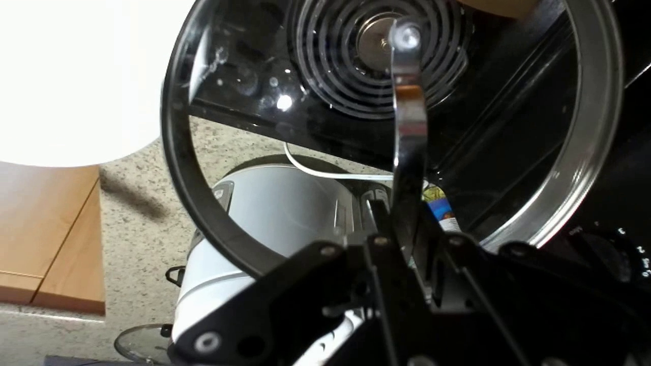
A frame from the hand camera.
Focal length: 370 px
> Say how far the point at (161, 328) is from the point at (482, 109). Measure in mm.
~896 millimeters
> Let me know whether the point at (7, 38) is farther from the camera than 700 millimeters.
no
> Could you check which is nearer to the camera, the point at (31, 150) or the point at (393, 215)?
the point at (393, 215)
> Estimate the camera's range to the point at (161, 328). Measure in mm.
~937 millimeters
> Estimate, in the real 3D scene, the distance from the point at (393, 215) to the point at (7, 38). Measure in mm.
~357 millimeters
